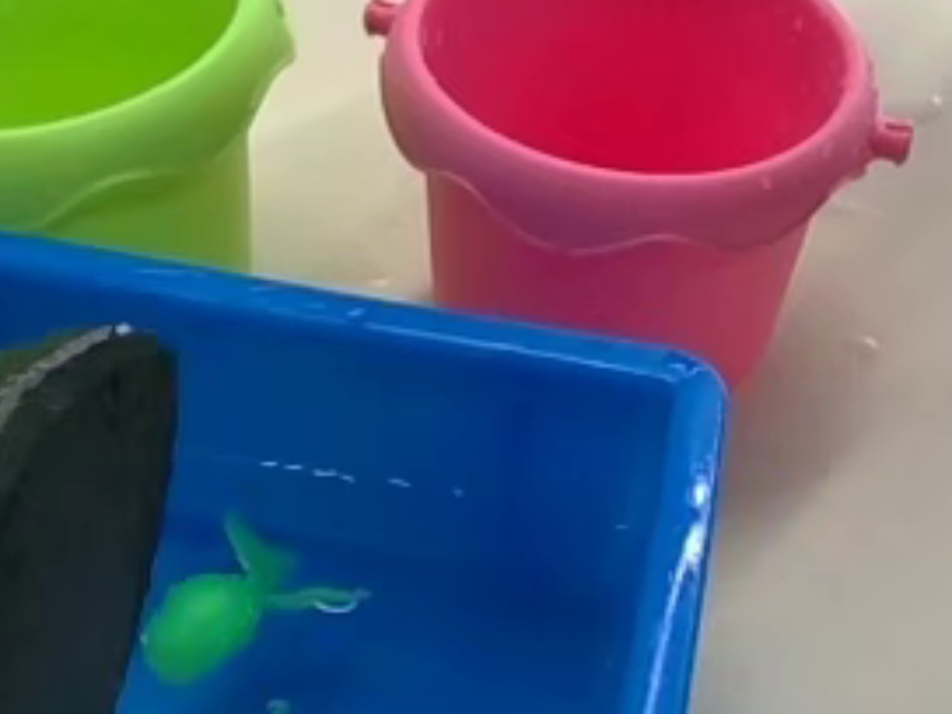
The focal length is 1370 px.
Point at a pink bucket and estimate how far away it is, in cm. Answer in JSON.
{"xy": [631, 110], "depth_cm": 37.4}
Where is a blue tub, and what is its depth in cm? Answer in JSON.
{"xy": [509, 477], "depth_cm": 26.5}
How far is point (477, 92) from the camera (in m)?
0.349
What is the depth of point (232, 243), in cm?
33.0
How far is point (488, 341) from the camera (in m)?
0.254
